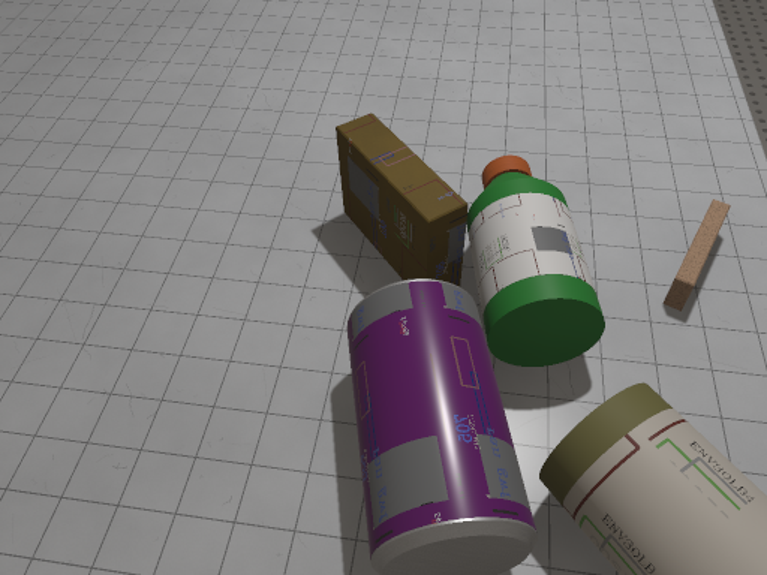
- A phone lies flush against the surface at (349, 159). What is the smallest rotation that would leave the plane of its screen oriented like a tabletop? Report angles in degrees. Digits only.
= 90
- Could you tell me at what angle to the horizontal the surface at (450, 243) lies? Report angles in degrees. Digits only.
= 90
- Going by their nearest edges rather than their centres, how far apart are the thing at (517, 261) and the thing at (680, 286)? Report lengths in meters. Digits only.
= 0.050
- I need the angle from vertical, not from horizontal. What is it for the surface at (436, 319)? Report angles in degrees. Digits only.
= 77
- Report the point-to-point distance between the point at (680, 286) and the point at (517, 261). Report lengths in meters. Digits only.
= 0.103
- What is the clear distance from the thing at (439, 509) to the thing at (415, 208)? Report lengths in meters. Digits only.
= 0.031
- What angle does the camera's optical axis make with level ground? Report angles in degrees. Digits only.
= 50
